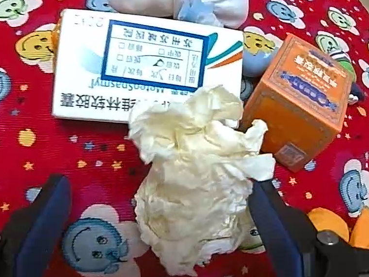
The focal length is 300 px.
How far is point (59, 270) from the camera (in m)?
0.107
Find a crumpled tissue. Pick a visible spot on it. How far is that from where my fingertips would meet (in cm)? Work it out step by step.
Where the fingertips would meet: pixel (162, 178), depth ≈ 13.1 cm
Crumpled tissue: pixel (199, 172), depth ≈ 10.1 cm
Ahead = object depth - fingertip depth = 10.1 - 13.1 = -3.0 cm
Right of the fingertips ≈ 1.3 cm
Down from the fingertips ≈ -1.0 cm
Straight-line distance = √(ahead² + right² + down²) = √((-3.0)² + 1.3² + (-1.0)²) = 3.4 cm
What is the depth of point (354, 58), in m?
0.217
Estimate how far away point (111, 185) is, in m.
0.133
